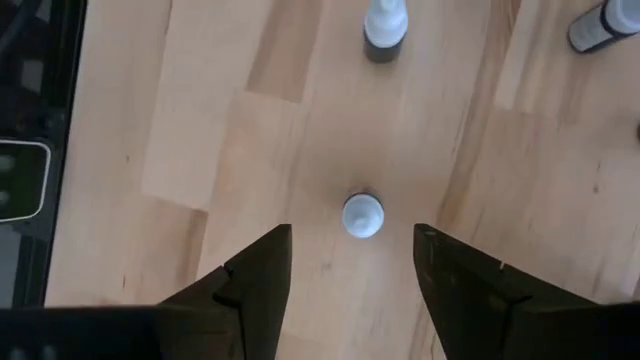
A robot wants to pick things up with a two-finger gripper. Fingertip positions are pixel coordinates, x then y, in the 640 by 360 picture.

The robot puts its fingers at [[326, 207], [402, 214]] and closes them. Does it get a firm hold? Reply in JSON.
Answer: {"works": true}

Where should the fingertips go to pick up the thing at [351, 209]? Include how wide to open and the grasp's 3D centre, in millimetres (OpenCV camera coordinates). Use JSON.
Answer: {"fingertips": [[325, 204], [403, 207]], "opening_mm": 39, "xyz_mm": [19, 12, 161]}

